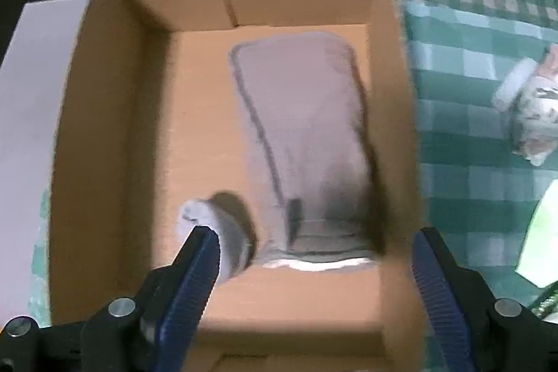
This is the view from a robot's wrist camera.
Question: Would a ruler show the folded grey cloth located at (303, 138) as wider than 0.2 m? (yes/no)
Answer: No.

Question: the depth at the open cardboard box located at (112, 114) in meters?
Answer: 0.280

Question: Tell me the distance from the camera to the folded grey cloth located at (303, 138). In meters, please.
Answer: 0.279

